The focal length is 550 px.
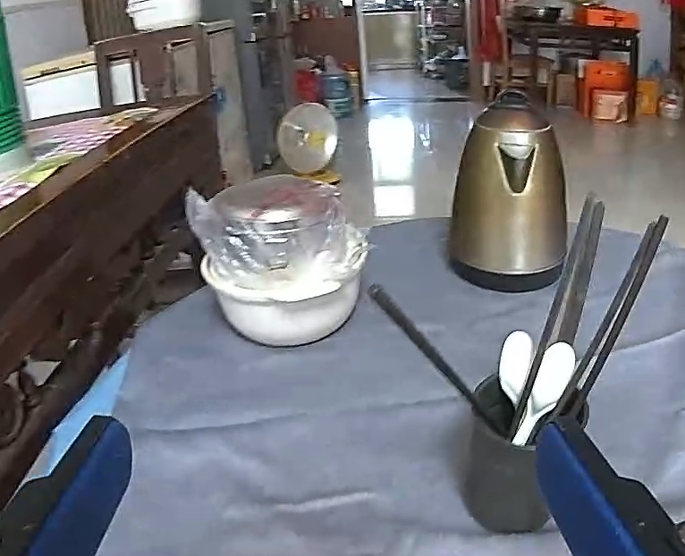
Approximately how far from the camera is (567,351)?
0.352 m

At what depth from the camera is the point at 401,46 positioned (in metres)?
4.739

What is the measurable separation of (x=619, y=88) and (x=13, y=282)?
14.172 feet

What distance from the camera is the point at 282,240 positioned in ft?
1.739

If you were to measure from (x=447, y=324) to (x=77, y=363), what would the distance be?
0.413 metres

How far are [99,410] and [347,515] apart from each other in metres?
0.277

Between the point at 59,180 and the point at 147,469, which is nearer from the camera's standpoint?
the point at 147,469

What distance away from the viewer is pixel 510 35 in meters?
3.958

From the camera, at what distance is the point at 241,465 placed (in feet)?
1.449

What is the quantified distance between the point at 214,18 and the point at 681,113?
3.855m

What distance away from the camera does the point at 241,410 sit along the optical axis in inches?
19.80

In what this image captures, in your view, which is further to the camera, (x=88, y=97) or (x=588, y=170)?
(x=588, y=170)

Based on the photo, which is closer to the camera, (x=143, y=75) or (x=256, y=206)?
(x=256, y=206)

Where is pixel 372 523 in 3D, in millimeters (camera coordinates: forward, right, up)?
(382, 23, -184)

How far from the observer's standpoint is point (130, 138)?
0.685 m

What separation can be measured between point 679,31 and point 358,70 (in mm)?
3011

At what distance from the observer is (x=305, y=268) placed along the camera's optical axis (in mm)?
540

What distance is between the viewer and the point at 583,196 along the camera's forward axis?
2.497 meters

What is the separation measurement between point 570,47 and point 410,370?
420.3cm

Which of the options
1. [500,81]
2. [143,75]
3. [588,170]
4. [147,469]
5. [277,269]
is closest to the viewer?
[147,469]

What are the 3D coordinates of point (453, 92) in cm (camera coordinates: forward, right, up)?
(473.9, 102.1, 168.7)

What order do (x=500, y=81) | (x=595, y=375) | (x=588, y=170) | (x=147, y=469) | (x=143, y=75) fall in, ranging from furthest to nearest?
(x=500, y=81)
(x=588, y=170)
(x=143, y=75)
(x=147, y=469)
(x=595, y=375)

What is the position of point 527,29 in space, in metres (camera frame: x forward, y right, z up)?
(3.697, 1.410, 1.875)
